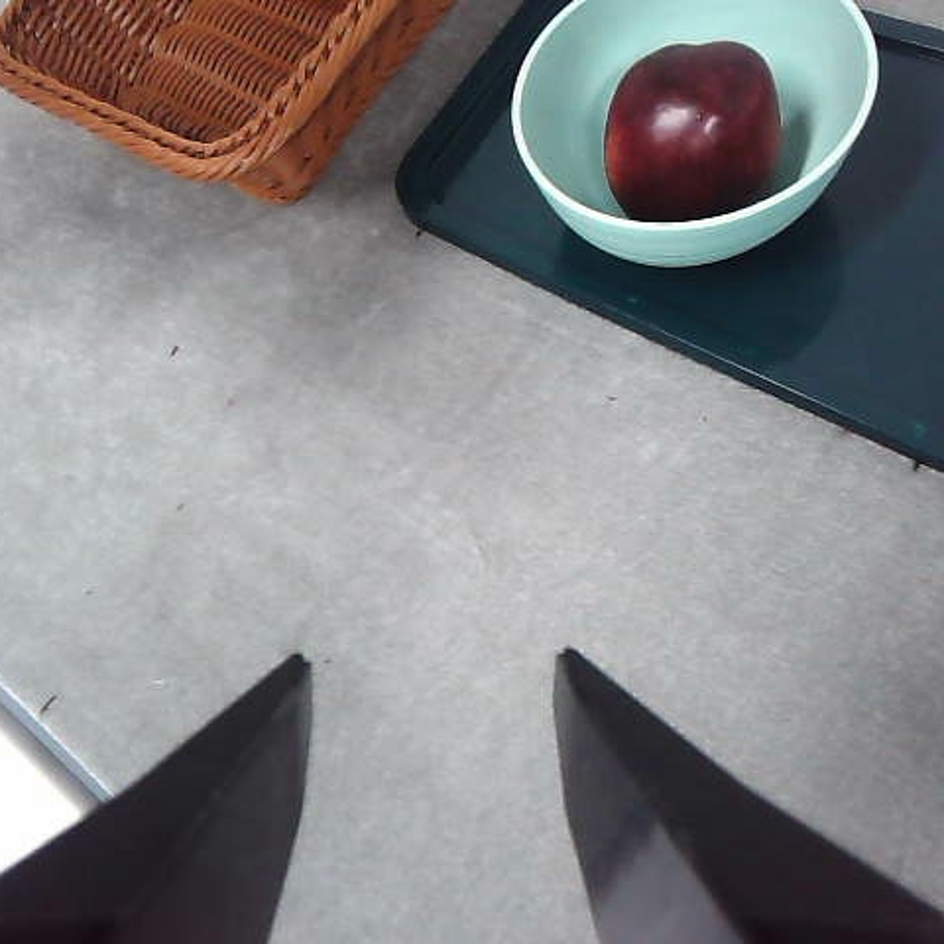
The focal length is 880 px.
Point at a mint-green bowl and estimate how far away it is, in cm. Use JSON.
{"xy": [571, 89], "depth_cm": 34.1}
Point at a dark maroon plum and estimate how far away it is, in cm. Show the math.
Location: (689, 128)
Edges: (606, 131), (779, 131)
Apparent span = 779 − 606 = 173 px
Real span ≈ 5.8 cm
Depth = focal length × real span ÷ apparent span = 880 × 5.8 ÷ 173 = 29.5 cm
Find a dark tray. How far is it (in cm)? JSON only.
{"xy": [885, 317], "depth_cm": 31.1}
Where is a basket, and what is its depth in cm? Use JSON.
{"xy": [207, 81], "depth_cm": 44.7}
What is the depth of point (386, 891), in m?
0.289
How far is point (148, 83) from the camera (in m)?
0.460
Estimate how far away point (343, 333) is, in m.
0.378
